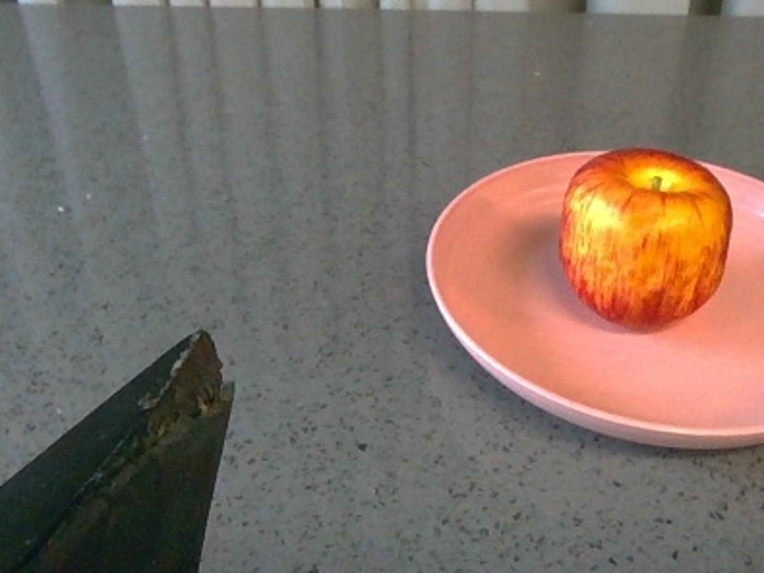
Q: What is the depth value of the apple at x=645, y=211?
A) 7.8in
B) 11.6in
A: B
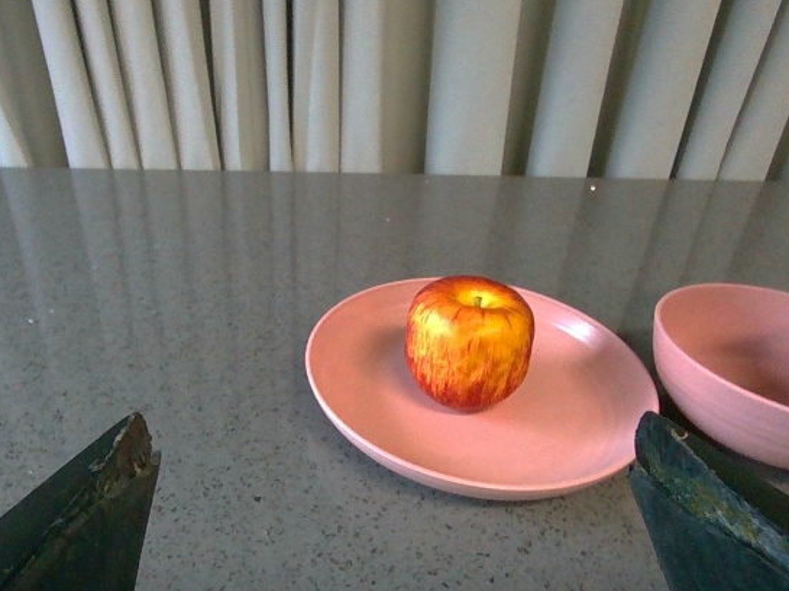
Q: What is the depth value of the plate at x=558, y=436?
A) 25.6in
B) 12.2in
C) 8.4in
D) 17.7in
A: B
